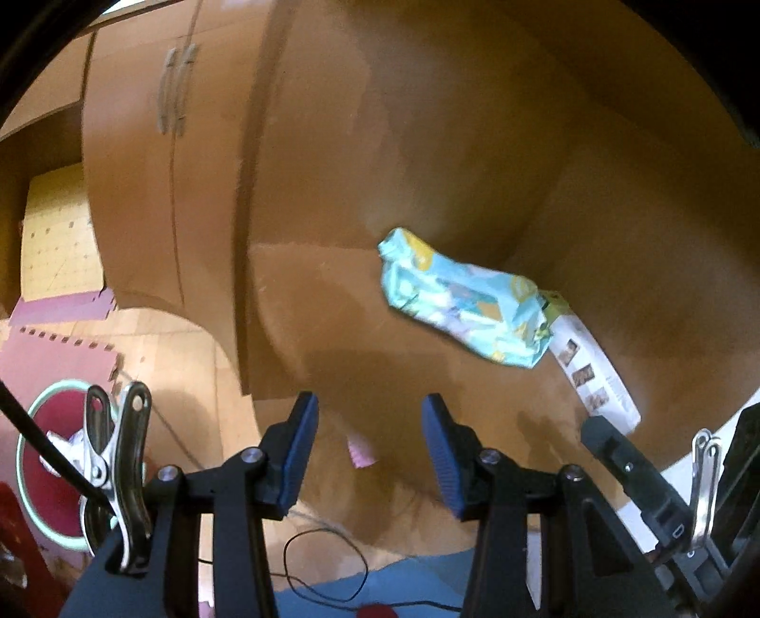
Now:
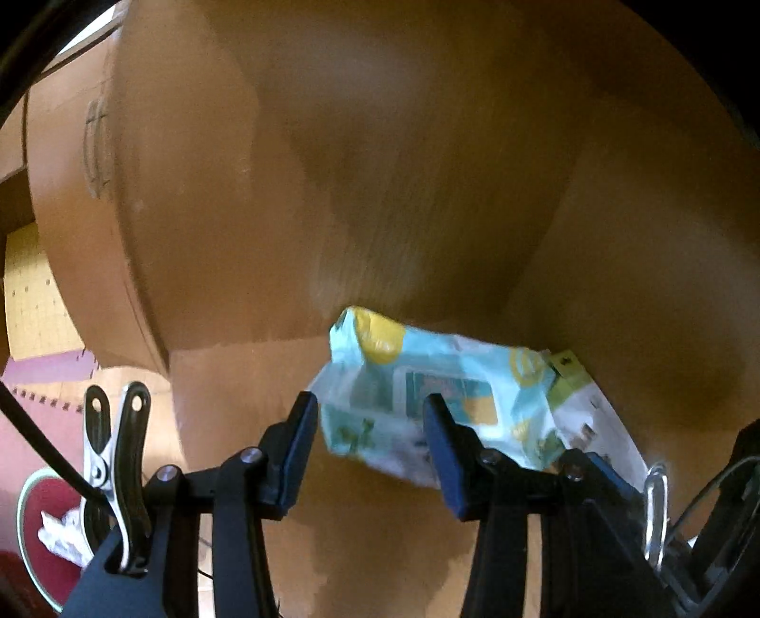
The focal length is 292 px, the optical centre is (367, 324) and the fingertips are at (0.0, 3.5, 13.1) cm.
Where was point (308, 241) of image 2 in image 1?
[380, 170]
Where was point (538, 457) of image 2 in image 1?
[536, 343]
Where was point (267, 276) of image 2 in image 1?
[346, 192]
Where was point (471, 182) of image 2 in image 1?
[490, 155]
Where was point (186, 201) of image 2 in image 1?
[306, 125]
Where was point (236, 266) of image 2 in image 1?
[327, 180]
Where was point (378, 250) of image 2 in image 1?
[423, 187]
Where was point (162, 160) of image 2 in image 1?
[298, 93]
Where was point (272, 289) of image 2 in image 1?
[345, 205]
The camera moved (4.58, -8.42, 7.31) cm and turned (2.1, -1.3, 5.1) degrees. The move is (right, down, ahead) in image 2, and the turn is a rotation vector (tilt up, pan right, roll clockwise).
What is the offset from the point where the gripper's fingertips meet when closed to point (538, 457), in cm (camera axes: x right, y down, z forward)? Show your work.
Same point in image 1: (536, 343)
Lens distortion: too large to triangulate
Estimated depth ≈ 17.6 cm
Right of the camera ≈ 13.0 cm
Down from the camera ≈ 10.1 cm
From the fingertips = (right, down, depth) − fingertips = (13.0, 10.1, 17.6) − (0.0, 3.5, 13.1) = (13.0, 6.6, 4.5) cm
Is that point where the fingertips would close? no
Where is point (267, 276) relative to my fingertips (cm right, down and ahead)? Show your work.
Same point in image 1: (346, 192)
Lens distortion: small
Corrected for the turn = (346, 192) rotated by (-2.1, 1.3, -5.1) degrees = (342, 207)
Disparity in x = 342 − 267 = 75 px
Pixels from centre = 342 − 367 = -25 px
Depth = (focal length × move right − pixels from centre × move ahead) ÷ disparity = (292 × 4.58 − (-25) × 7.31) ÷ 75 = (1337.36 − (-182.75)) ÷ 75 = 1520.11 ÷ 75 = 20.3 cm
Right of the camera ≈ -7.4 cm
Down from the camera ≈ -3.5 cm
From the fingertips = (right, down, depth) − fingertips = (-7.4, -3.5, 20.3) − (0.0, 3.5, 13.1) = (-7.4, -7.0, 7.2) cm
Is that point where the fingertips would close? no
